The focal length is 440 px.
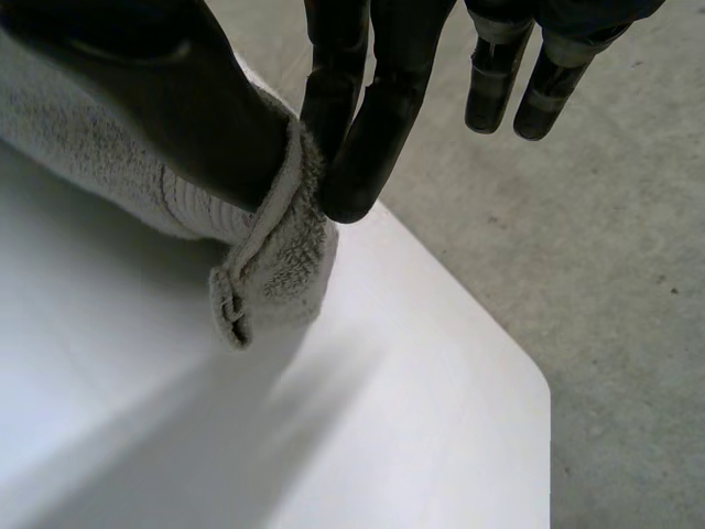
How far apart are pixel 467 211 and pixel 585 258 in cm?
17.7

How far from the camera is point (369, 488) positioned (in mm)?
297

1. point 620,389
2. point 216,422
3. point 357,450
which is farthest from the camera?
point 620,389

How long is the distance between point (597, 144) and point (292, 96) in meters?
0.473

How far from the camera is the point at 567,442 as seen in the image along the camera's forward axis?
681 millimetres

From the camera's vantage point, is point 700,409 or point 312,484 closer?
point 312,484

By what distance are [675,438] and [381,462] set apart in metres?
0.542

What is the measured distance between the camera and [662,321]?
588 mm

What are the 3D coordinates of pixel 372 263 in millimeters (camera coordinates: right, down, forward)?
(30, 4, 546)

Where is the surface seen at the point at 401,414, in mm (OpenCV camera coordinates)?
(46, 133, 374)

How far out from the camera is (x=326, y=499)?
27.0 cm

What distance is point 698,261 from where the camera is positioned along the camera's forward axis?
21.83 inches

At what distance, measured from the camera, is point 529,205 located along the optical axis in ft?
2.044

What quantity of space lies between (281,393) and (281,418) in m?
0.019

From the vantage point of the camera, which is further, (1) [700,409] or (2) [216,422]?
(1) [700,409]

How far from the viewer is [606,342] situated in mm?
623

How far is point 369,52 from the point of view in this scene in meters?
0.666

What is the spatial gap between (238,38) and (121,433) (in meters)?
0.719

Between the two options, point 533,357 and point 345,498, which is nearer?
point 345,498

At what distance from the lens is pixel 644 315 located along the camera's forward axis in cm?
59.5

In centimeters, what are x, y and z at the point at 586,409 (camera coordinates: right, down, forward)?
(36.3, 22.7, 65.7)

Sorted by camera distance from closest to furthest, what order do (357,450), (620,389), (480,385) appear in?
(357,450), (480,385), (620,389)

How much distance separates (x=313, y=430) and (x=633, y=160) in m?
0.532
